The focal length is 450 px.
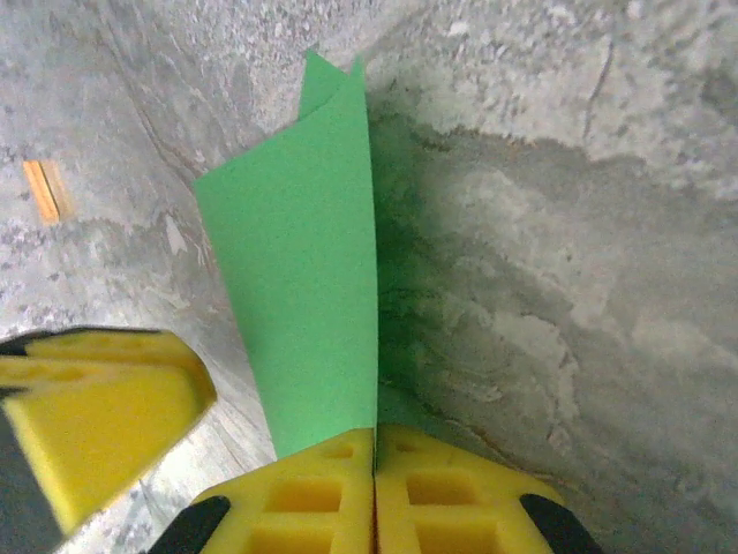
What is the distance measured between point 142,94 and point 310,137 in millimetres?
116

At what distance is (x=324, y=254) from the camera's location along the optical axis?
103 mm

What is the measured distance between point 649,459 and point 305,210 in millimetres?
80

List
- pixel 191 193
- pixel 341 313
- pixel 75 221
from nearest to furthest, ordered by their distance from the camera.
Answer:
pixel 341 313 → pixel 191 193 → pixel 75 221

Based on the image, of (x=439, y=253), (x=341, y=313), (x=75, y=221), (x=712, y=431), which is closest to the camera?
(x=712, y=431)

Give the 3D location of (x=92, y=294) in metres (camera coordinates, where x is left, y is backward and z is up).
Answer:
(0.283, -0.456, -0.018)

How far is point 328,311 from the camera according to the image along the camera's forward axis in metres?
0.108

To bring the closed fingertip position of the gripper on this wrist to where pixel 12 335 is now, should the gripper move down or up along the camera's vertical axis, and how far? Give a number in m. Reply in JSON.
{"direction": "down", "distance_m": 0.042}

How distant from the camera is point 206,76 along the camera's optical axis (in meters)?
0.127

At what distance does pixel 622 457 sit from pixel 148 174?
0.200 meters

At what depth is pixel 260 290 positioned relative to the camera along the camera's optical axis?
0.134 meters

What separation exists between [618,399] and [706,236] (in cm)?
2.6

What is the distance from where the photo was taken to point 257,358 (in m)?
0.151

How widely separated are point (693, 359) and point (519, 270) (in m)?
0.025

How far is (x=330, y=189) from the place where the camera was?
9.4 cm

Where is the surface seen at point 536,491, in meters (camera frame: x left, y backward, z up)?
(-0.024, -0.064, -0.031)

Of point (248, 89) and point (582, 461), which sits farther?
point (248, 89)

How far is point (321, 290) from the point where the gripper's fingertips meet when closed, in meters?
0.038

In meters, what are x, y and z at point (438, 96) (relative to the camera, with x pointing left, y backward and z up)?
(-0.011, -0.070, 0.028)

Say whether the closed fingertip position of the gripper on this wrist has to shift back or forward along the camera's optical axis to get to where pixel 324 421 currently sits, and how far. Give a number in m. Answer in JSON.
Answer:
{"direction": "forward", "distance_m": 0.034}

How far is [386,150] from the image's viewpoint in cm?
8.2

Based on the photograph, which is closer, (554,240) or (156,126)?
(554,240)

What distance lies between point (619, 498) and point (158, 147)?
0.596 feet

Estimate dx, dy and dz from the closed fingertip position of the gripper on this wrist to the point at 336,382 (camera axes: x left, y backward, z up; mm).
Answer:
(10, -23, 8)

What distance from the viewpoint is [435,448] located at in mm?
79

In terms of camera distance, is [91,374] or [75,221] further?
[75,221]

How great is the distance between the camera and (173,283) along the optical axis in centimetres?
21.6
